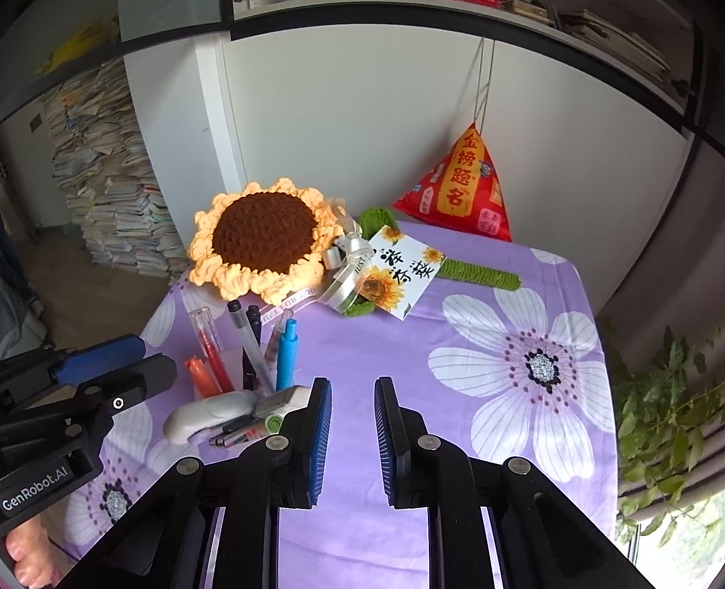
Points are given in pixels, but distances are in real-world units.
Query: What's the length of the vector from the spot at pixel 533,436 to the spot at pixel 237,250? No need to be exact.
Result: Close to 37 centimeters.
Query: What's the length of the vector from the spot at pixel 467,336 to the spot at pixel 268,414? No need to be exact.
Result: Close to 23 centimeters.
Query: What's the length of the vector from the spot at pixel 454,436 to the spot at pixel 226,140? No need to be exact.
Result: Close to 70 centimeters.
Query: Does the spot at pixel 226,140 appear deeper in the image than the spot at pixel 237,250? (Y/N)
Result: Y
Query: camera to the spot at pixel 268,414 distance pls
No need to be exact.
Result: Maybe 15 centimeters.
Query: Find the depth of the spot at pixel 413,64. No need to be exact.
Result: 41 centimeters.
